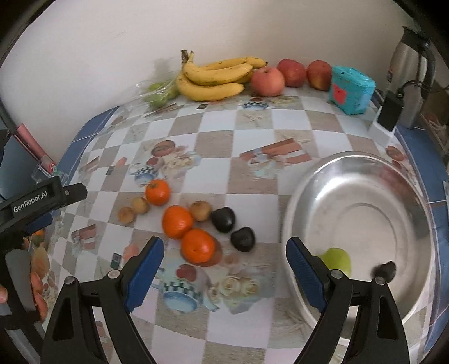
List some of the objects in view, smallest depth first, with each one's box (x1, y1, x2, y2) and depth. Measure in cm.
- green fruit: [319, 248, 351, 277], 12.8 cm
- red apple: [306, 60, 332, 91], 27.7 cm
- red apple: [251, 66, 285, 97], 28.4 cm
- red apple: [277, 59, 306, 87], 29.3 cm
- yellow banana bunch: [200, 57, 267, 70], 30.7 cm
- yellow banana bunch: [182, 52, 253, 86], 31.4 cm
- yellow banana bunch: [176, 71, 244, 101], 33.8 cm
- green fruit: [143, 92, 168, 108], 36.8 cm
- green fruit: [168, 83, 179, 100], 38.0 cm
- green fruit: [148, 82, 166, 92], 41.9 cm

